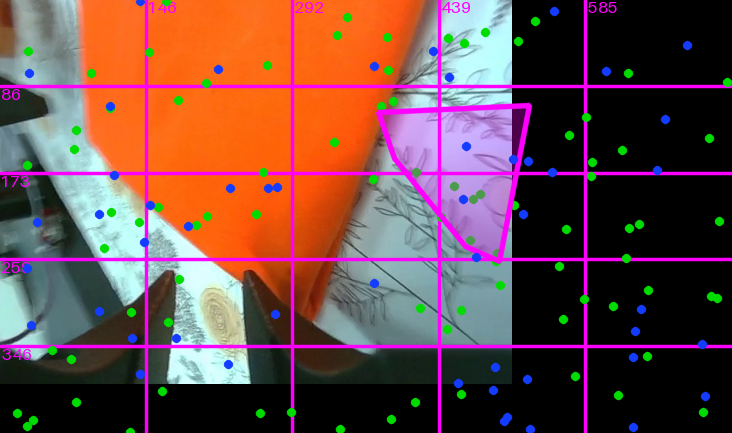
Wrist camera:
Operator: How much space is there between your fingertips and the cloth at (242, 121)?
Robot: Roughly 6.4 centimeters
